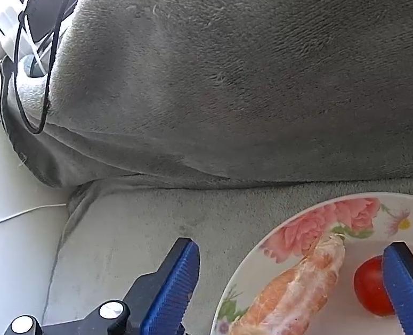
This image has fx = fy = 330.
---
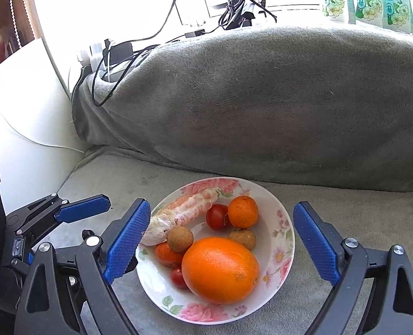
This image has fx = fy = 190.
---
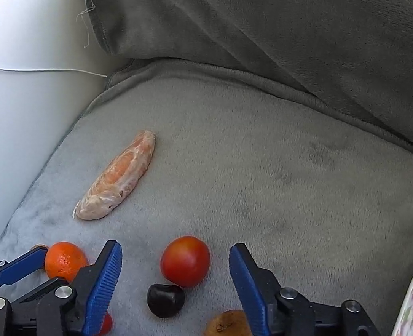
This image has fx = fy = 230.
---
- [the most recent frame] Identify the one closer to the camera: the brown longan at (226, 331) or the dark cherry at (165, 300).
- The brown longan.
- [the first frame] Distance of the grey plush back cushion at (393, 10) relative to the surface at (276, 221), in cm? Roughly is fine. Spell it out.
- Eighteen centimetres.
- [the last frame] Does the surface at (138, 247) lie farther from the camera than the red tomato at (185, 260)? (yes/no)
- Yes.
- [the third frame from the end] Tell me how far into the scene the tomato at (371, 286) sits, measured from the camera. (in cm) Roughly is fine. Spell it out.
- Fourteen centimetres.
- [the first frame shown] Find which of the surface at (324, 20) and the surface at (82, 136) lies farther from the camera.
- The surface at (82, 136).
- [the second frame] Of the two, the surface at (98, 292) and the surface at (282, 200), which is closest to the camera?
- The surface at (98, 292).
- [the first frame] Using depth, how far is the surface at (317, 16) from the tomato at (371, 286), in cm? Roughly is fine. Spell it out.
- Thirteen centimetres.
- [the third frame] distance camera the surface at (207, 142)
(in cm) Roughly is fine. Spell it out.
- Twenty centimetres.
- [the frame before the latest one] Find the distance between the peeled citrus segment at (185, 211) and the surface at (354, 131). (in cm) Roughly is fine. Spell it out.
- Nineteen centimetres.
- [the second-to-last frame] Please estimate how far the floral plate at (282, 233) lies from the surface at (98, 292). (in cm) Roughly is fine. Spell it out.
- Eighteen centimetres.
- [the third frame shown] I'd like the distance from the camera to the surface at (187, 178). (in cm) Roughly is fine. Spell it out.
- Nineteen centimetres.
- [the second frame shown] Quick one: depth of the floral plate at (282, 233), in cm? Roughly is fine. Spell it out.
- Eighteen centimetres.
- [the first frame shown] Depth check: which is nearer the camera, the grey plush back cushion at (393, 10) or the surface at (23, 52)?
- The grey plush back cushion at (393, 10).
